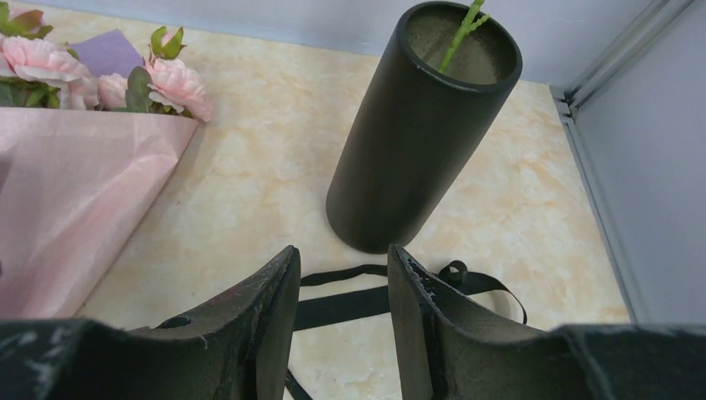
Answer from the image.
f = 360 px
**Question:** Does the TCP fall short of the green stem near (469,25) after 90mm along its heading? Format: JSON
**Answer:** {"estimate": true}

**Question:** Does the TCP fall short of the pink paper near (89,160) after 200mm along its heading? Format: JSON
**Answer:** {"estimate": false}

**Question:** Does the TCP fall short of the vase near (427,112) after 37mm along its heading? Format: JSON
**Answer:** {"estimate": true}

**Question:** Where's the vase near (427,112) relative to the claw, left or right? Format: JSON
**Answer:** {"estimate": "right"}

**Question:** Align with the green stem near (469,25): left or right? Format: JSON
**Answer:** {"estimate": "right"}

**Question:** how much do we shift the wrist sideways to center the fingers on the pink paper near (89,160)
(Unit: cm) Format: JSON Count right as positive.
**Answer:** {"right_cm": -20.6}

